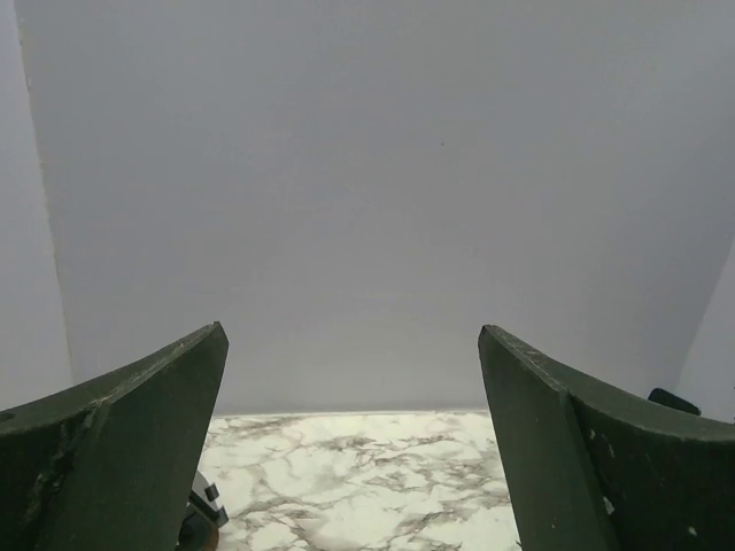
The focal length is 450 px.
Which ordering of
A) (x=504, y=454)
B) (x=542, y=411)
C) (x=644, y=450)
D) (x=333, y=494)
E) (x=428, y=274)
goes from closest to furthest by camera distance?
(x=644, y=450), (x=542, y=411), (x=504, y=454), (x=333, y=494), (x=428, y=274)

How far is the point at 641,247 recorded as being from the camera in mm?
844

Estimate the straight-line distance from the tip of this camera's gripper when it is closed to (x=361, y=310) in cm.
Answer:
63.0

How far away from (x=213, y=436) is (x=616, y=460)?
2.515ft

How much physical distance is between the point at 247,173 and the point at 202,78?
139 mm

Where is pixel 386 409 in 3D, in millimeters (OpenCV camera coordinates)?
(30, 245, 861)

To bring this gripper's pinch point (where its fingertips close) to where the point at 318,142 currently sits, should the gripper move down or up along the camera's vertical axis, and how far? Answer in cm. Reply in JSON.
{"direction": "up", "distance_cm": 22.4}

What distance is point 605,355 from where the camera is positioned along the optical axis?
0.92m

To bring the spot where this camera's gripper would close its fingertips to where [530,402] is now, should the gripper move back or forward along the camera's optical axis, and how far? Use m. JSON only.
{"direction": "back", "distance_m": 0.045}

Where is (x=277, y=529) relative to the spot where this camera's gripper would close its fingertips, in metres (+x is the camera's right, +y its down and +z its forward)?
(-0.116, 0.307, 0.435)

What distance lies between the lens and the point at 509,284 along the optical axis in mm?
817

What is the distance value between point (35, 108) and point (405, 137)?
506 mm

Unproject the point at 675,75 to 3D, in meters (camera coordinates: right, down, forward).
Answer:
(0.505, -0.340, 0.735)

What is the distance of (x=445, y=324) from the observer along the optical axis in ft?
2.69

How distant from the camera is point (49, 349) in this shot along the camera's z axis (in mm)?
641

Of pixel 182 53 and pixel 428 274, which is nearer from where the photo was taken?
pixel 182 53

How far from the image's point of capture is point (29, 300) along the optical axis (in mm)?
584

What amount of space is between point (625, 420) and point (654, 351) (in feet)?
3.43

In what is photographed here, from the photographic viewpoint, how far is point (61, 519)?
0.07 m

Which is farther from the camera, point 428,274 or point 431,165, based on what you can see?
point 428,274

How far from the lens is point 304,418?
81.0cm

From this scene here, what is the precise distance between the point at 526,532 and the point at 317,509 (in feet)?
1.93

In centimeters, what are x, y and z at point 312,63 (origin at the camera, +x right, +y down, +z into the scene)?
(-8.1, -30.6, 62.9)

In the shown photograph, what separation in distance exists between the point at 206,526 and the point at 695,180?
38.15 inches

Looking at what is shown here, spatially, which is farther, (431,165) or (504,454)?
(431,165)

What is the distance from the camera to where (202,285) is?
27.98 inches

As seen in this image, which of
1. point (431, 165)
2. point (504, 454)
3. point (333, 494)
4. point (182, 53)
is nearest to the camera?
point (504, 454)
